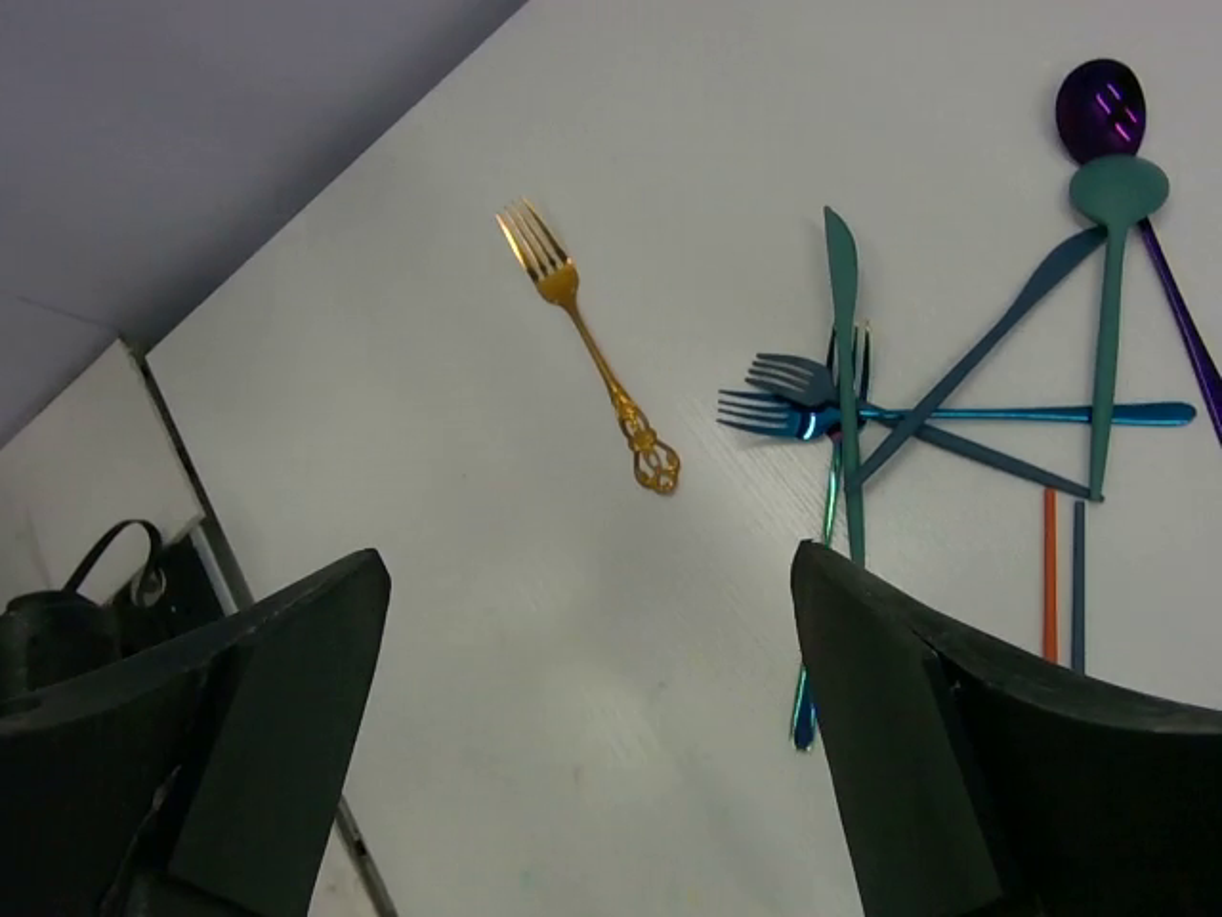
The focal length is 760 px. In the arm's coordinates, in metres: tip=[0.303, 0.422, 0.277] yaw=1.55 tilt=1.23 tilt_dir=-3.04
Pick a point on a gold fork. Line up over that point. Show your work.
Gold fork: at (592, 354)
Where the gripper would land: (765, 660)
Error right in the image ~ -0.084 m
Error up in the image ~ 0.173 m
Image right, in the arm's axes = (cos(yaw), sin(yaw)) = (cos(1.55), sin(1.55)) = (0.021, 1.000)
Image up, in the arm's axes = (-sin(yaw), cos(yaw)) = (-1.000, 0.021)
Move = error right * image right + error up * image up = -0.084 * (0.021, 1.000) + 0.173 * (-1.000, 0.021) = (-0.175, -0.080) m
New position = tip + move = (0.303, 0.422) + (-0.175, -0.080) = (0.128, 0.342) m
Distance to move = sqrt((-0.175)**2 + (-0.080)**2) = 0.192 m
Lined up before moving (within 0.02 m)? 0.192 >= 0.02, so no
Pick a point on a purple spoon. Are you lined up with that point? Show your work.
Purple spoon: at (1104, 106)
Where the gripper would land: (765, 660)
Error right in the image ~ 0.183 m
Error up in the image ~ 0.240 m
Image right, in the arm's axes = (cos(yaw), sin(yaw)) = (cos(1.55), sin(1.55)) = (0.021, 1.000)
Image up, in the arm's axes = (-sin(yaw), cos(yaw)) = (-1.000, 0.021)
Move = error right * image right + error up * image up = 0.183 * (0.021, 1.000) + 0.240 * (-1.000, 0.021) = (-0.236, 0.188) m
New position = tip + move = (0.303, 0.422) + (-0.236, 0.188) = (0.067, 0.610) m
Distance to move = sqrt((-0.236)**2 + 0.188**2) = 0.302 m
Lined up (within 0.02 m)? 0.302 >= 0.02, so no
